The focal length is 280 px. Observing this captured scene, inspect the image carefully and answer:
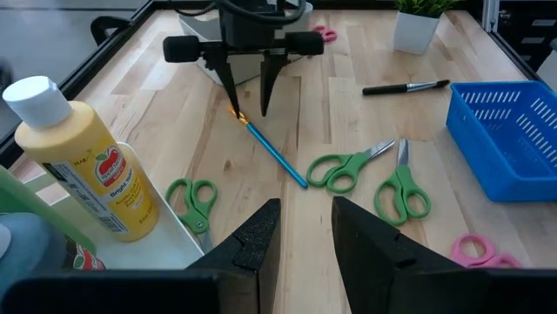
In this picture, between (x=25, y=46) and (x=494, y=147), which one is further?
(x=25, y=46)

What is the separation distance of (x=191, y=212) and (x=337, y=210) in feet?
0.762

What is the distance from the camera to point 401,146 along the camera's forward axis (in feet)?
1.153

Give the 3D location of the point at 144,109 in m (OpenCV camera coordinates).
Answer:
(-0.204, -0.075, 0.422)

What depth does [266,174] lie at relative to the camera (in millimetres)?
333

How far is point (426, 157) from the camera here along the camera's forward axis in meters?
0.344

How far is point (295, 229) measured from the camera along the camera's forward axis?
0.285 m

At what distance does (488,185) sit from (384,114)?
156 mm

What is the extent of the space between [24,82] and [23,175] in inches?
9.48

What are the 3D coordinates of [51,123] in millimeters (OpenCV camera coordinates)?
(-146, -23, 177)

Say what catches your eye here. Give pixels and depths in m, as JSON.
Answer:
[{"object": "green scissors", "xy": [349, 166], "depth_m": 0.330}, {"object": "yellow bottle", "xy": [83, 166], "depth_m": 0.194}]

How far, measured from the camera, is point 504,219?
0.286m

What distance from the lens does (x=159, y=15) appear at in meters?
0.655

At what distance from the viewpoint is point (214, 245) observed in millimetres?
276

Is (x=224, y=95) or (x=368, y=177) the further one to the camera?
(x=224, y=95)

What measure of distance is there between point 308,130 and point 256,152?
0.257ft

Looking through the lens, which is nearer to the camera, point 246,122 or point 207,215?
point 207,215

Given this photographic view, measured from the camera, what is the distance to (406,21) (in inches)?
18.48
